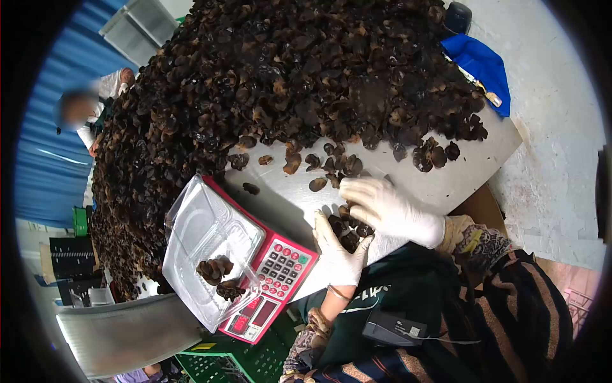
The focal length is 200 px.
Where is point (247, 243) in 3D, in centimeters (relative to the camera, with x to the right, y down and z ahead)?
(-11.1, 8.3, 31.5)

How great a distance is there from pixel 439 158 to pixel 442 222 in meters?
0.14

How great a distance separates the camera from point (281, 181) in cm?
43.0

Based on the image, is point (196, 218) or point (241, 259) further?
point (196, 218)

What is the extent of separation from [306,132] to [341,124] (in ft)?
0.26

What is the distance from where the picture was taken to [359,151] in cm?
38.5

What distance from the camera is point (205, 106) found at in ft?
1.24

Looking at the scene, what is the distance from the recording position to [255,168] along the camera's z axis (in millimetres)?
449

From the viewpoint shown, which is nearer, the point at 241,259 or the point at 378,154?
the point at 241,259

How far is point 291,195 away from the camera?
42.3 cm

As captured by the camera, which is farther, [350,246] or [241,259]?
[350,246]

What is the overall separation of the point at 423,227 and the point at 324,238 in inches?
6.88

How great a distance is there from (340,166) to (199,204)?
11.83 inches

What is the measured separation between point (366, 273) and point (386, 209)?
0.606ft

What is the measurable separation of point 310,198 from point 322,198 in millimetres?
27

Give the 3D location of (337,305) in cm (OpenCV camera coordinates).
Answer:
(4.7, 20.2, 31.4)

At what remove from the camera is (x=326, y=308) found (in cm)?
32.0

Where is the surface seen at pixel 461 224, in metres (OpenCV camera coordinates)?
(0.247, 0.050, 0.252)

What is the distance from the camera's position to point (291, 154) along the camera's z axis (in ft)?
1.37

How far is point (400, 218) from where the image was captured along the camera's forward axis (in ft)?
0.93

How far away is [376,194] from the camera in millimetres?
298
